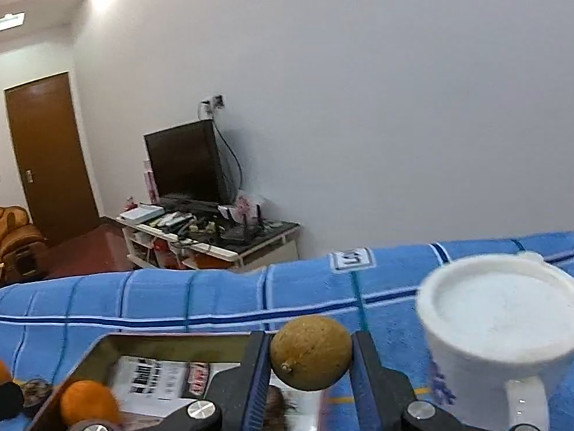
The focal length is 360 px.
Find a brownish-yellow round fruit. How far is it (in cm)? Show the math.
Location: (310, 353)
Edges: (270, 353), (351, 353)
Apparent size = 351 − 270 = 81 px
Physical size ≈ 2.6 cm
Distance = focal length × physical size ÷ apparent size = 360 × 2.6 ÷ 81 = 11.6 cm
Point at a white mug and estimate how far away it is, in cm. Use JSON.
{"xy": [504, 322], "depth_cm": 15.6}
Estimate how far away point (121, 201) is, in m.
3.300
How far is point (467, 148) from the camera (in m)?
1.012
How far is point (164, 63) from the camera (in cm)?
193.3
